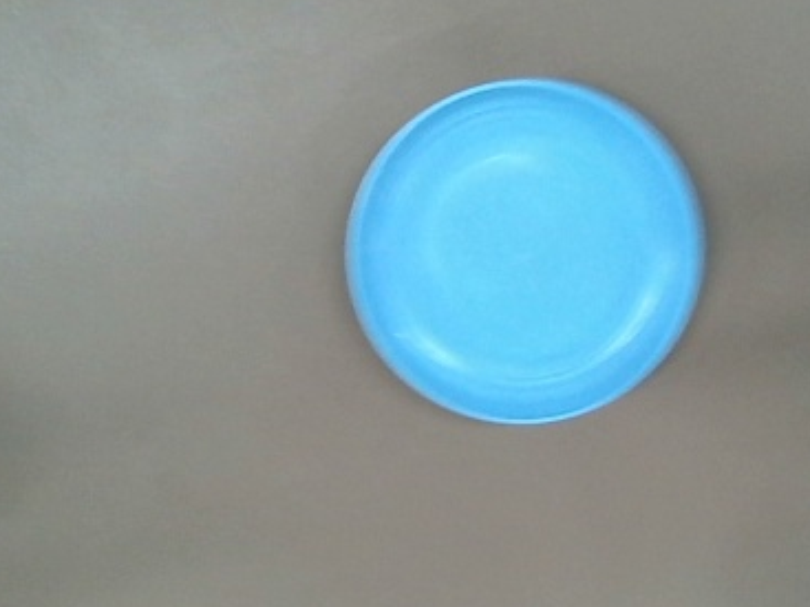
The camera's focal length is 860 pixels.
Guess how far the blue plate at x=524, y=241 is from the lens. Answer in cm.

Close to 50.7 cm.

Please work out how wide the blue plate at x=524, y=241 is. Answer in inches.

Around 8.1 in, I'd say.

